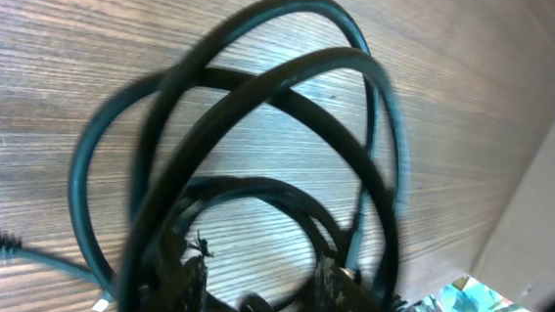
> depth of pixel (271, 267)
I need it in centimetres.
Somewhere near 31.7cm.
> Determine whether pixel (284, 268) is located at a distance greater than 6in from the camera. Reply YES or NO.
YES
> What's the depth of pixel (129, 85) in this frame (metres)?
Roughly 0.174m from the viewpoint.
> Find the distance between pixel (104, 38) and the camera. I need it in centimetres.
That's 15.8cm.
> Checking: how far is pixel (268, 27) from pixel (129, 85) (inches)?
roughly 3.8in
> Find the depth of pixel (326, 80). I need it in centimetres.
I'd estimate 26.2cm.
